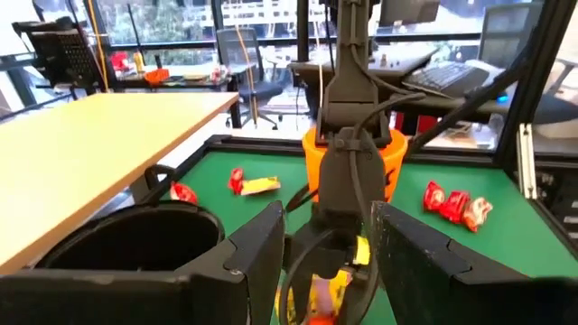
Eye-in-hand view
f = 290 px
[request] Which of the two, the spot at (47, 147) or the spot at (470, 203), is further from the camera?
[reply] the spot at (47, 147)
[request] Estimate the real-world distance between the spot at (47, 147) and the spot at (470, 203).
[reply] 1056 mm
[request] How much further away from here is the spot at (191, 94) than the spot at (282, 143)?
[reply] 519 mm
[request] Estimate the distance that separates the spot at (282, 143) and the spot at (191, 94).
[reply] 720 mm
